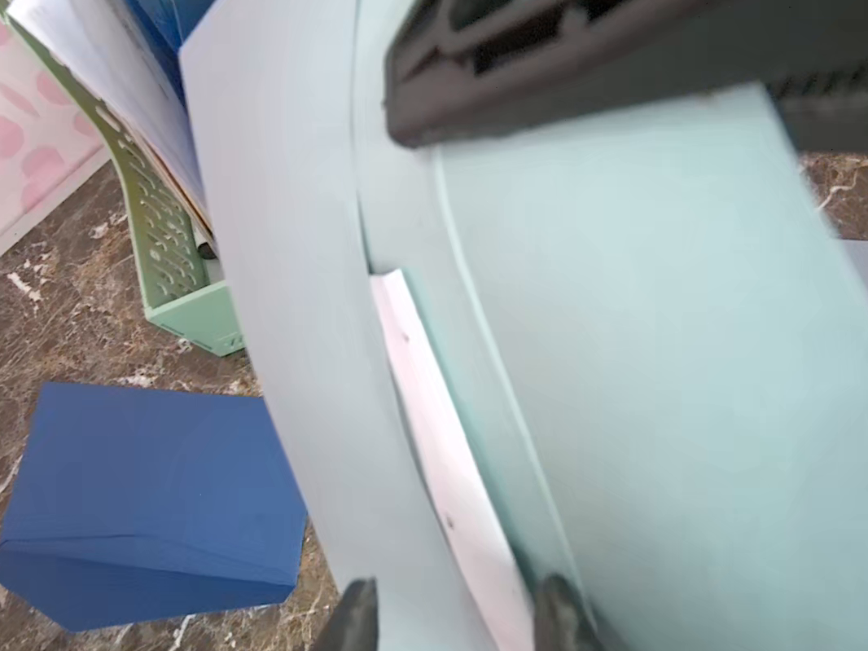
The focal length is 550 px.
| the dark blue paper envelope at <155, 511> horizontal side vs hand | left |
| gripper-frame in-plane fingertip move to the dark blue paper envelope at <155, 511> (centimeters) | 20.6 left, 20.4 down |
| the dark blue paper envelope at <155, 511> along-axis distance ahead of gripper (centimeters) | 21.2 |
